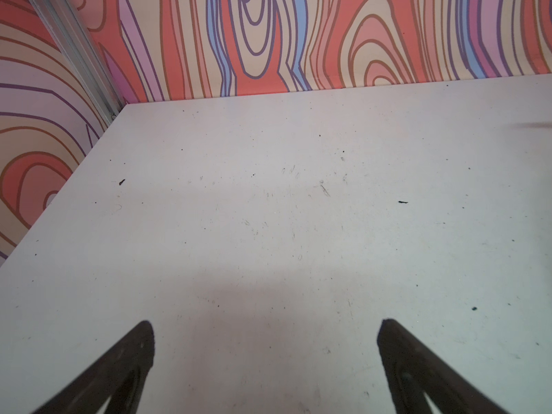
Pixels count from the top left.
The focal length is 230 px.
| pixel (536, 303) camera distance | 0.17 m |
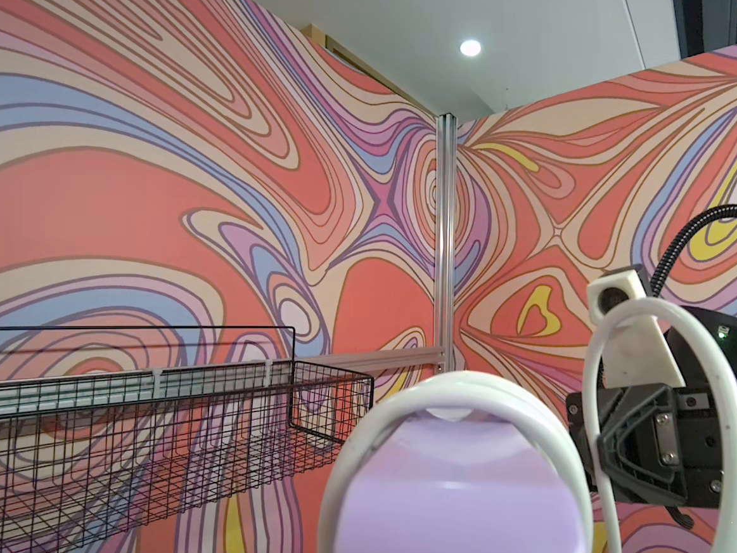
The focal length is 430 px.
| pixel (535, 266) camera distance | 0.82 m |
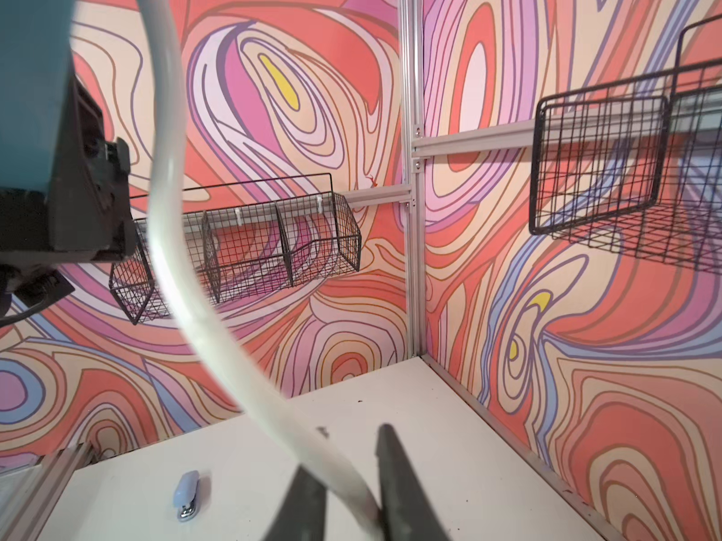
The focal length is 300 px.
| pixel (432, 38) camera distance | 0.57 m |
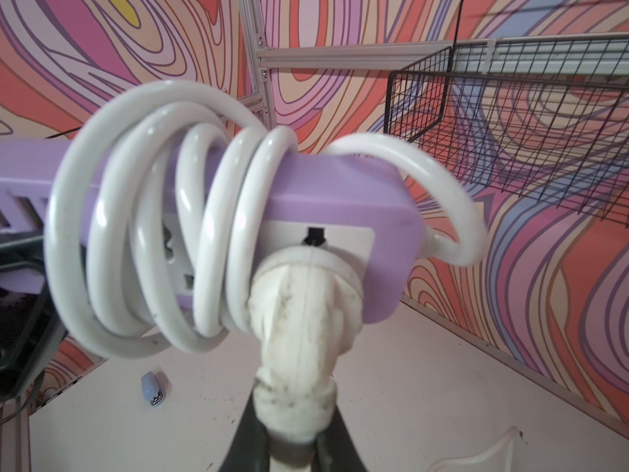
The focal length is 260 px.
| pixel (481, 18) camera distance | 0.37 m |
